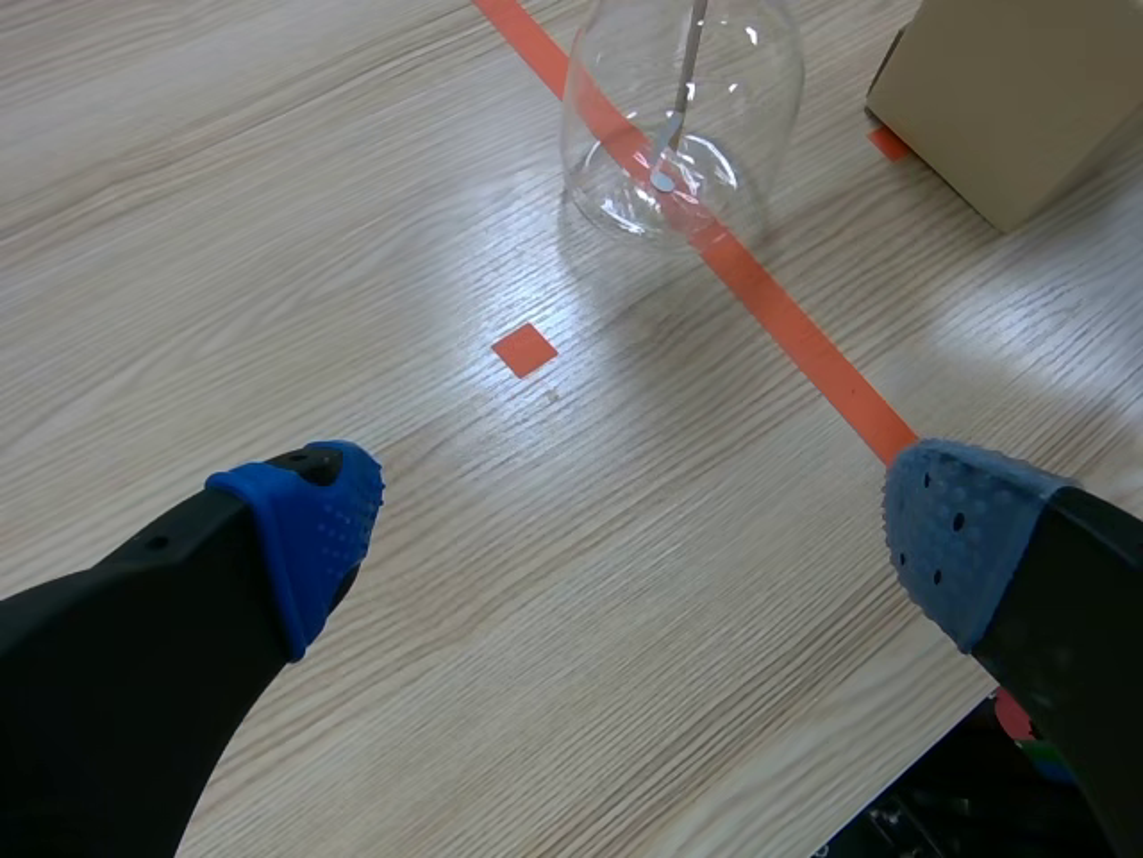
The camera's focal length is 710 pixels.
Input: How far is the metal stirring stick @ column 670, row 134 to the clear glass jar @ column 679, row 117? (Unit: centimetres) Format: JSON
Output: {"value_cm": 1.2}
